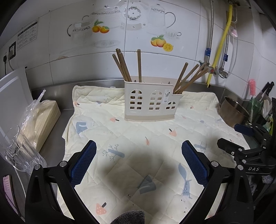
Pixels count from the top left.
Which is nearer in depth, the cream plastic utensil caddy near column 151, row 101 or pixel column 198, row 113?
The cream plastic utensil caddy near column 151, row 101

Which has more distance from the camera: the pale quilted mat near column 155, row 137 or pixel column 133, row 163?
The pale quilted mat near column 155, row 137

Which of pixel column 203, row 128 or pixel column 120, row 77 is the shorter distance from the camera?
Pixel column 203, row 128

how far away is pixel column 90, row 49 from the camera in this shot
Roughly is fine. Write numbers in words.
Three hundred twenty-two millimetres

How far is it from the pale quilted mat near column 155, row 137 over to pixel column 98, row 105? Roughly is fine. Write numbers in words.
Two hundred forty-nine millimetres

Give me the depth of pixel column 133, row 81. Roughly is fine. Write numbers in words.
Three hundred forty-seven millimetres

